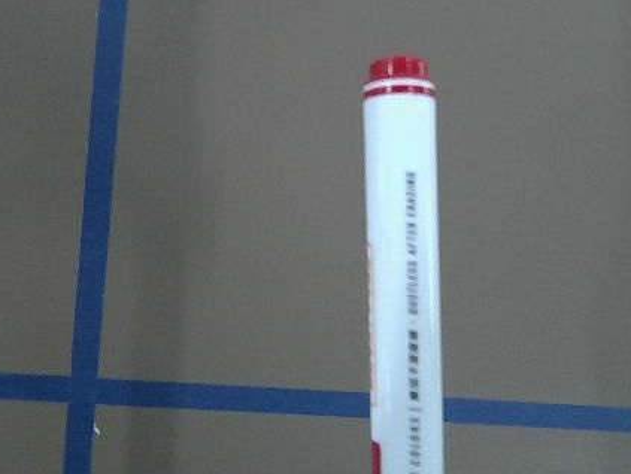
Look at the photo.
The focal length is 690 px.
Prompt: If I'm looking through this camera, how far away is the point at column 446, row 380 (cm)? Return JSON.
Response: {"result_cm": 27.1}

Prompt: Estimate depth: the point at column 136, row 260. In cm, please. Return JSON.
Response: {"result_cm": 26.2}

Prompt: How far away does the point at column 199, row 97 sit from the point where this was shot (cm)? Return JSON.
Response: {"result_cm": 26.0}

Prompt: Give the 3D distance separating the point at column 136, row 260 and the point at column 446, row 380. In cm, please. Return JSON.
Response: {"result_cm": 12.8}

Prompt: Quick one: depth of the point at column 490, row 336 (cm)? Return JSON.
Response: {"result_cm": 27.1}

